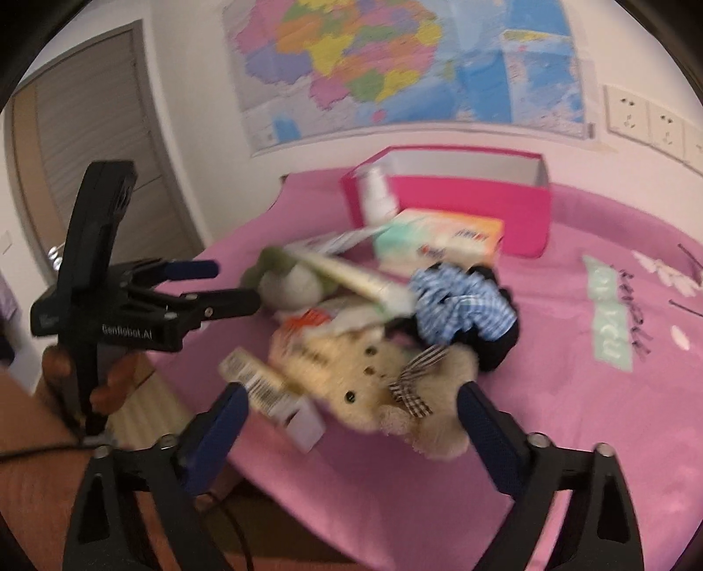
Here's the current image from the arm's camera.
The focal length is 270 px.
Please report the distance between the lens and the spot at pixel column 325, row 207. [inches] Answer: About 19 inches.
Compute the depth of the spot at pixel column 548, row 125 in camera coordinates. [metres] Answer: About 0.28 metres.
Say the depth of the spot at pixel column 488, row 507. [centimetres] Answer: About 11 centimetres.
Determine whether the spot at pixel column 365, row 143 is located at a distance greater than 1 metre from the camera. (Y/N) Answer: N.
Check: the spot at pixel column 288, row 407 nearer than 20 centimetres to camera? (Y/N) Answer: Y.
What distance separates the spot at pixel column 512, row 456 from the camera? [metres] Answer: About 0.06 metres.
